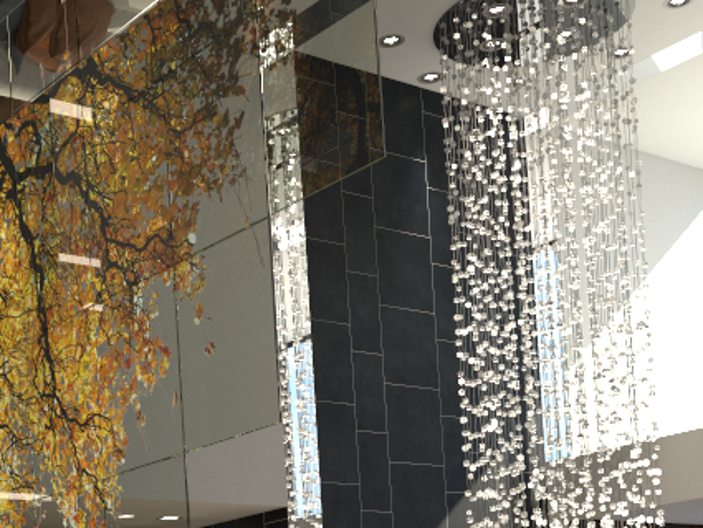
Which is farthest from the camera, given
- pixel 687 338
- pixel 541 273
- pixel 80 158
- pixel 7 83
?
pixel 687 338

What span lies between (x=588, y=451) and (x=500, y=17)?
2984 mm

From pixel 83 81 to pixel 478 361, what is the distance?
5.14 meters

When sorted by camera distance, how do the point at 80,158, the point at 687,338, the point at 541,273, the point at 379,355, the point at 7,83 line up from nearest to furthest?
the point at 7,83 < the point at 80,158 < the point at 541,273 < the point at 379,355 < the point at 687,338

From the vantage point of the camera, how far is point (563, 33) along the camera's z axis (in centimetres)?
1092

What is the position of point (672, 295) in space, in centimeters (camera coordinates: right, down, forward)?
(270, 32, 1296)

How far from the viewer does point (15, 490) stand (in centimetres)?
499

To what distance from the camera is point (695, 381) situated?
12.9 metres

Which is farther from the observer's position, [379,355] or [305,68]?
[379,355]

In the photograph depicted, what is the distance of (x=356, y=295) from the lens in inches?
411

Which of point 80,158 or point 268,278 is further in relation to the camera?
point 80,158

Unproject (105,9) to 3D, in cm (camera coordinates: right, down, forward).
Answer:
(-48, -47, 296)

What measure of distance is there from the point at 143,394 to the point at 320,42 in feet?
3.78

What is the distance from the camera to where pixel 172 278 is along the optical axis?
4.42 meters

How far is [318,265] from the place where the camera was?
1026cm

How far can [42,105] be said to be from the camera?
16.8ft

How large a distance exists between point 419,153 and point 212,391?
7.17 meters

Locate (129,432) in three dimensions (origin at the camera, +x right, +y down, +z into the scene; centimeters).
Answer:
(-69, 50, 449)

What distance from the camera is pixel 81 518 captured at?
4639 millimetres

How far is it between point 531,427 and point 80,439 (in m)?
5.12

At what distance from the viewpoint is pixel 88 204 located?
4.83 metres

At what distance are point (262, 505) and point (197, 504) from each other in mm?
493
